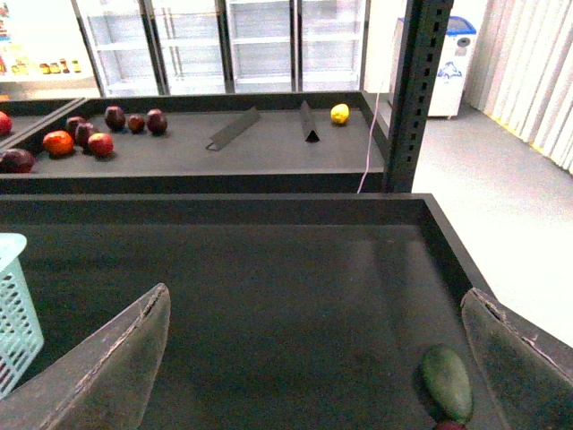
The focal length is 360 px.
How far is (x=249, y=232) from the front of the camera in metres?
0.79

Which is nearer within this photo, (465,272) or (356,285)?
(465,272)

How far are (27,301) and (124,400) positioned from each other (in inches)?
20.78

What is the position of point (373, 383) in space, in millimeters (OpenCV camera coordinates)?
(119, 224, 484)

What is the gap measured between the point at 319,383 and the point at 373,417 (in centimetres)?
8.1

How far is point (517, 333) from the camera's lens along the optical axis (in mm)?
78

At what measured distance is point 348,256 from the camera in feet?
2.35

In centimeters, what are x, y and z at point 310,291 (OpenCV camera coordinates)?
(4.2, 12.9, 63.8)

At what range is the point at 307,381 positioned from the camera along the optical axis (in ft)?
1.61

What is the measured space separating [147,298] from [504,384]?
0.09m

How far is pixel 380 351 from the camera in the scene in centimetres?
52.8

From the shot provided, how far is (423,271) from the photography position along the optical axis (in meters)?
0.68

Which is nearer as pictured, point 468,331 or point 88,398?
point 88,398

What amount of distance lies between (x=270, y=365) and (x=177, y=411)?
136 mm

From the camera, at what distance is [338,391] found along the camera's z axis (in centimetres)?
47.7

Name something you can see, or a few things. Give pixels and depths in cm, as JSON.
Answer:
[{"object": "green oval fruit", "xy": [447, 381], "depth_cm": 44.1}]

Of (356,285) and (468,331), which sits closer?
(468,331)

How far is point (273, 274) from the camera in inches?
26.55
